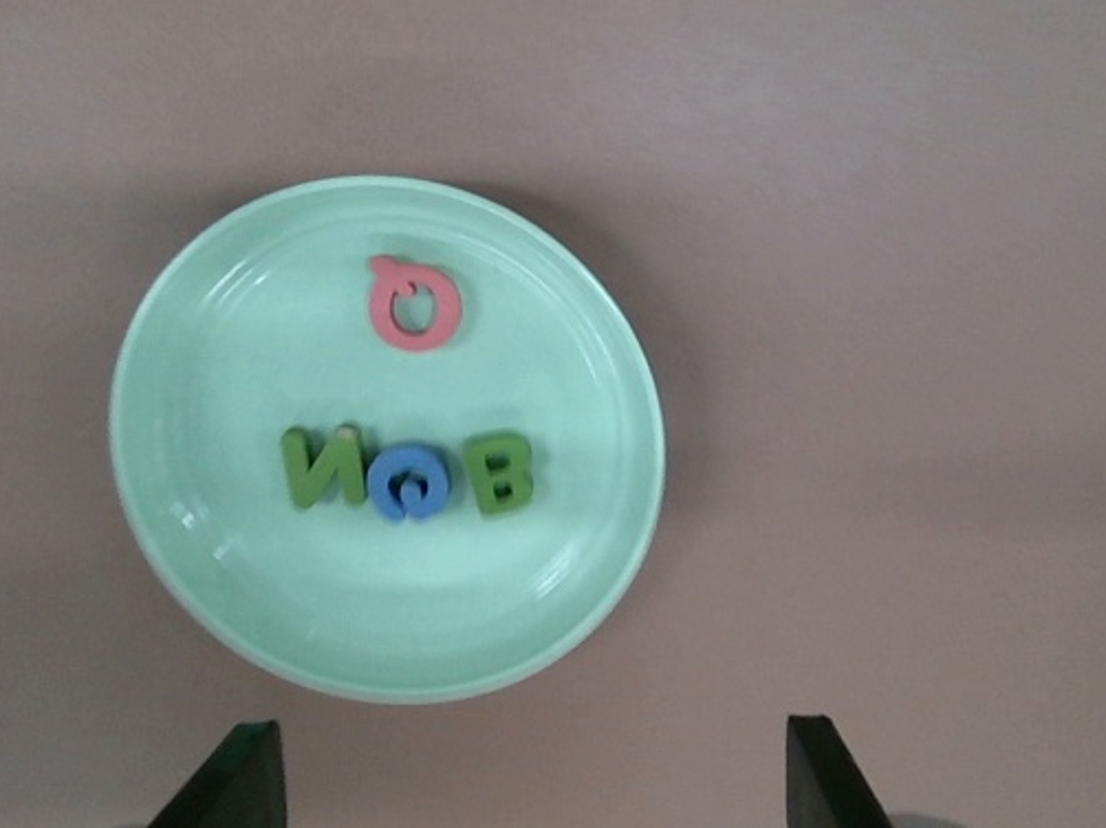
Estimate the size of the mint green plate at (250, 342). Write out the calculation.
Actual size ≈ 19.7 cm
Opposite edges: (191, 244), (585, 638)
Size in the image = √((585 - 191)² + (638 - 244)²) = 557 px
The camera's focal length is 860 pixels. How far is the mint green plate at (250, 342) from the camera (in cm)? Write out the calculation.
Distance from the camera = focal length × actual size / size in the image = 860 × 19.7 / 557 = 30.4 cm
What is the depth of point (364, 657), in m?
0.338
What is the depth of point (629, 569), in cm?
31.6
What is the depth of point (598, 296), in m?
0.290
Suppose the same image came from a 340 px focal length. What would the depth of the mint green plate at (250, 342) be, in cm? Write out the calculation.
Distance from the camera = focal length × actual size / size in the image = 340 × 19.7 / 557 = 12.0 cm
